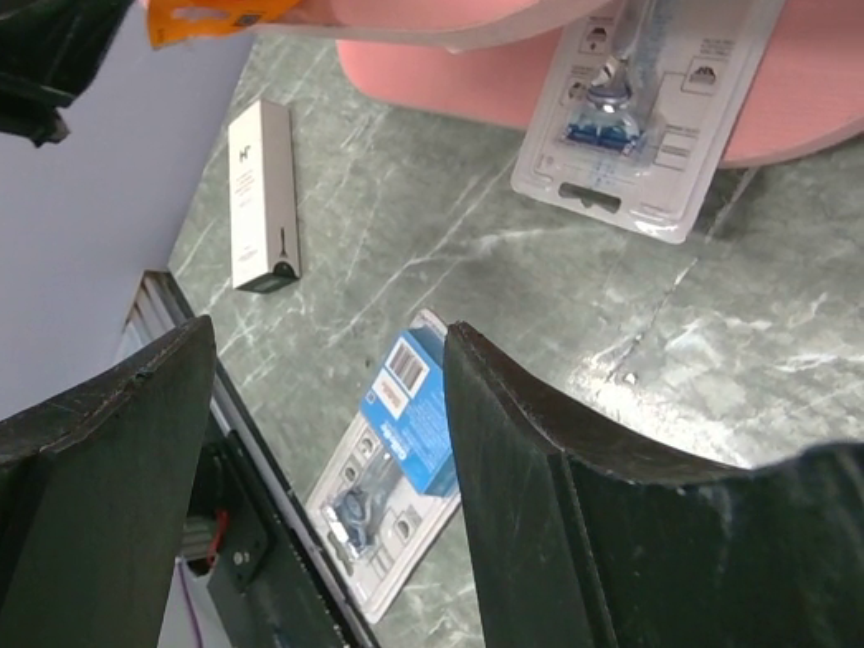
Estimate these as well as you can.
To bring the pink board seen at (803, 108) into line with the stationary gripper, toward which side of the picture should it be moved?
left
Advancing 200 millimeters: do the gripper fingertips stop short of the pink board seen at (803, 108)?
no
